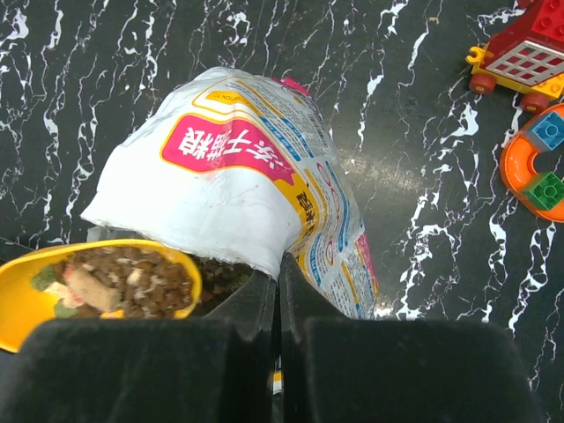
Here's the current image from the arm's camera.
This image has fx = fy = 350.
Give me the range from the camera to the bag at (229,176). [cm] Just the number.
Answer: 15.7
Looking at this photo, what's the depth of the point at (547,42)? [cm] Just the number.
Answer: 30.3
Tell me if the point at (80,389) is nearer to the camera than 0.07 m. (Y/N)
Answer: Y.
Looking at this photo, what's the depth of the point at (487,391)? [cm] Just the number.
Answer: 2.9
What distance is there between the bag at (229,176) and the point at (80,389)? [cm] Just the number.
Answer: 13.2
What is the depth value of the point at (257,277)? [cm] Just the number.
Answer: 11.2
